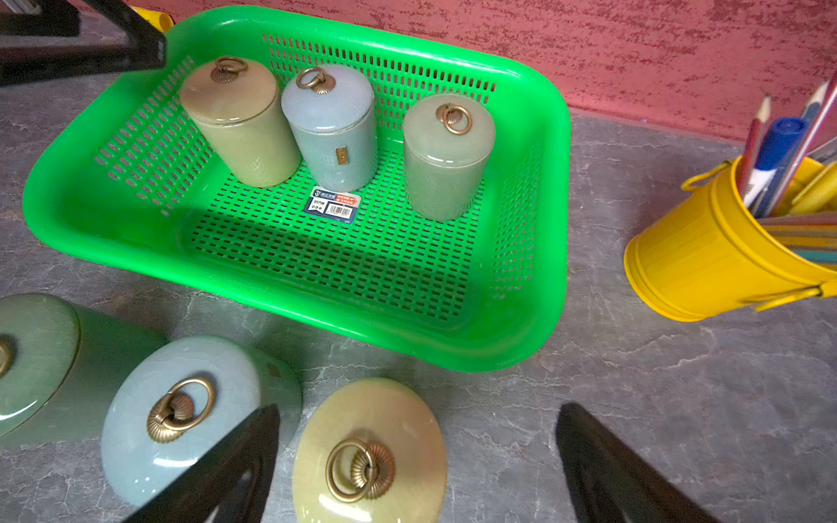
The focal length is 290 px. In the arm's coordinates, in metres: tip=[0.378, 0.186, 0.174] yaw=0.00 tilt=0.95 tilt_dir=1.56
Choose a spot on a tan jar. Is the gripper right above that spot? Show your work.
Tan jar: pixel (407, 435)
Where the gripper would land: (412, 423)
Gap right in the picture ≈ -0.002 m
Gap up in the picture ≈ -0.005 m
Picture right, in the arm's axes = (cos(yaw), sin(yaw)) = (cos(0.00), sin(0.00)) = (1.000, 0.000)
Picture up, in the arm's axes = (-sin(yaw), cos(yaw)) = (0.000, 1.000)
Move = gap right · picture right + gap up · picture up = -0.002 · (1.000, 0.000) + (-0.005) · (0.000, 1.000) = (-0.002, -0.005) m
New position = tip + move = (0.378, 0.186) + (-0.002, -0.005) = (0.376, 0.181) m
Length of the move = √((-0.002)² + (-0.005)²) = 0.005 m
Lined up (within 0.02 m)? 0.005 < 0.02, so yes
